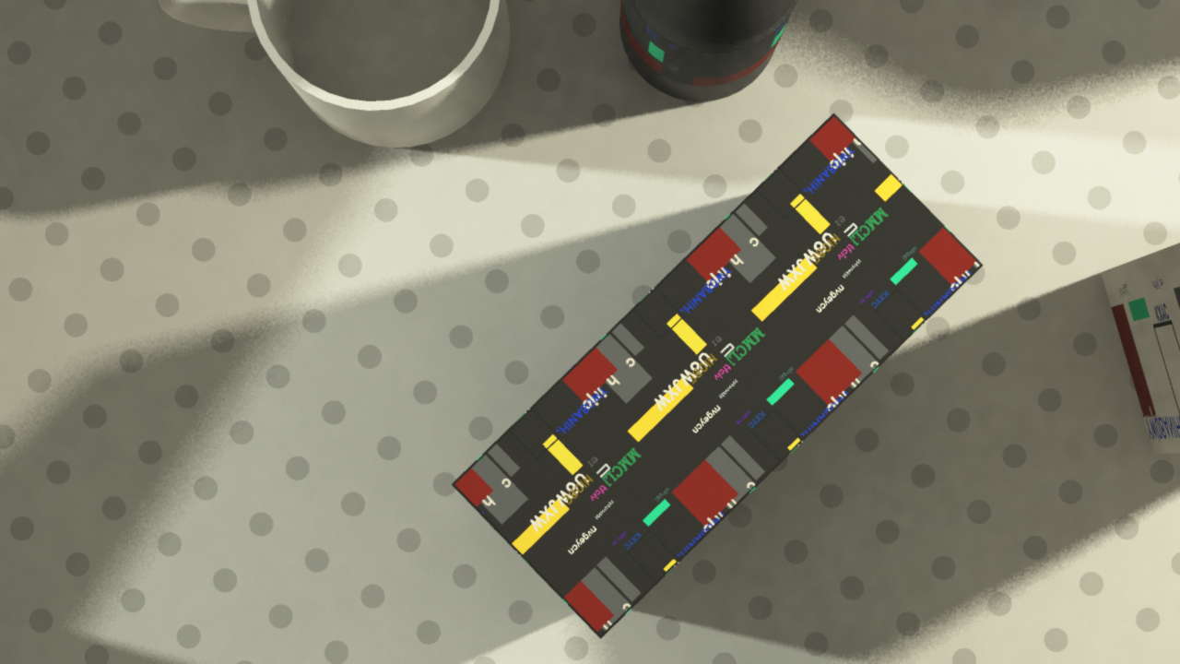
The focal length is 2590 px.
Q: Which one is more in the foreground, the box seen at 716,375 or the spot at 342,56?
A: the box seen at 716,375
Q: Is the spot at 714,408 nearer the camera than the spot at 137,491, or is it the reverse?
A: the spot at 714,408
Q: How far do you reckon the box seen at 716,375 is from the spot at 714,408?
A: 0.009 m
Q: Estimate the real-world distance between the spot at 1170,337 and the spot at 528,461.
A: 0.250 m
